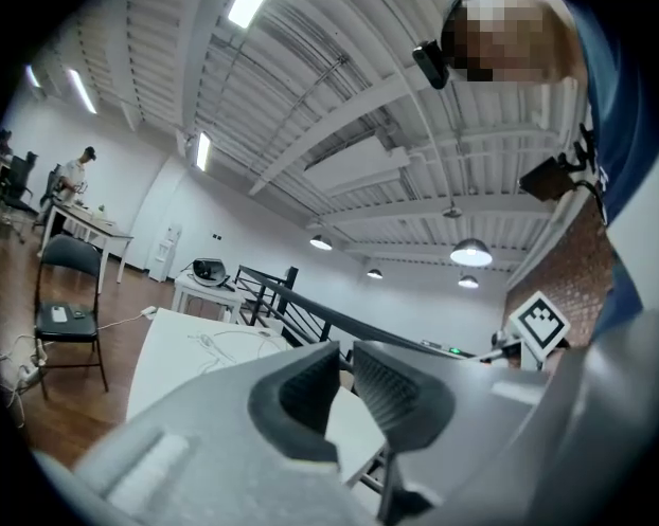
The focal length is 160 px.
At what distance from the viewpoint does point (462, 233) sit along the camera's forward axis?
262.8 centimetres

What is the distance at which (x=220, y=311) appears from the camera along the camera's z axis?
1.779 meters

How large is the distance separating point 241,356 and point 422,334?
17.418ft

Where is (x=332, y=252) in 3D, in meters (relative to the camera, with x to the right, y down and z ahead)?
(0.090, -0.361, 5.389)

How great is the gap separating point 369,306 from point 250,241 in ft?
14.748

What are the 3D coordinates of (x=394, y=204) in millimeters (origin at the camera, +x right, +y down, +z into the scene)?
(1166, -1058, 2649)

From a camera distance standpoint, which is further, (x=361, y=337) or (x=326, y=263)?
(x=326, y=263)

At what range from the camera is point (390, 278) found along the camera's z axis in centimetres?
556.1

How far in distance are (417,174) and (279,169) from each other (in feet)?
7.070

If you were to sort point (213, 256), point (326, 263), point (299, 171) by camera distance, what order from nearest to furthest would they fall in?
point (299, 171) → point (213, 256) → point (326, 263)

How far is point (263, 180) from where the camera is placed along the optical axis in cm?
282.8

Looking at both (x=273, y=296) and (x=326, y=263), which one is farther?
(x=326, y=263)

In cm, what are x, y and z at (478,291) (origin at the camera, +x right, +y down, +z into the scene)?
(440.6, 85.8, 360.9)

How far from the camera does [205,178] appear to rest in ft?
9.450

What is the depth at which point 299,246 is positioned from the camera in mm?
4598

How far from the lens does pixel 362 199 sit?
2.944 metres

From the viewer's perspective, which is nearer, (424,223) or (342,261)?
(424,223)

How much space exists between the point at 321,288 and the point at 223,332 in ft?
15.309

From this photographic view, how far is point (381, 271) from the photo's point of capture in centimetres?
587.7

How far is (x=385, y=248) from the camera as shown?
450.2cm

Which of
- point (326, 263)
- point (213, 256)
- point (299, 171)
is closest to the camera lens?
point (299, 171)

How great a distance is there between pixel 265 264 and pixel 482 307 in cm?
626.0

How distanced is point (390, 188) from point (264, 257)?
3.330 metres
